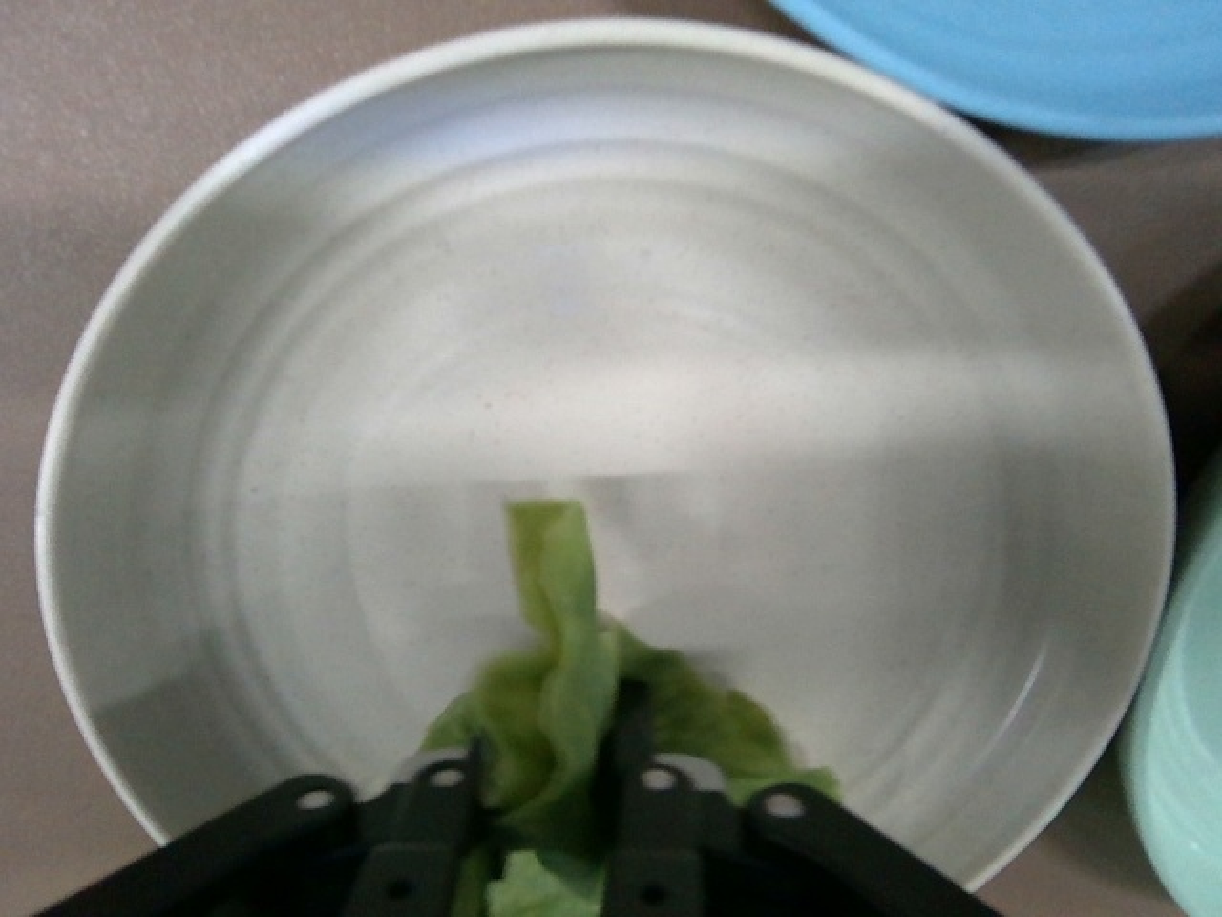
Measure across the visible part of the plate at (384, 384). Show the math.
Actual size ≈ 18.8 cm
Edge pixels: (54, 407), (1170, 476)
Size in the image = √((1170 - 54)² + (476 - 407)²) = 1118 px
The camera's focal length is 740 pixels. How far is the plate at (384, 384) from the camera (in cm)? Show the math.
Depth = focal length × actual size / size in the image = 740 × 18.8 / 1118 = 12.4 cm
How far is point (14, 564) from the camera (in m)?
0.145
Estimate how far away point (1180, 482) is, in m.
0.153
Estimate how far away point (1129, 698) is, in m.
0.142
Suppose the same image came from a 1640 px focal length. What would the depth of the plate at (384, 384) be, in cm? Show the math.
Depth = focal length × actual size / size in the image = 1640 × 18.8 / 1118 = 27.6 cm
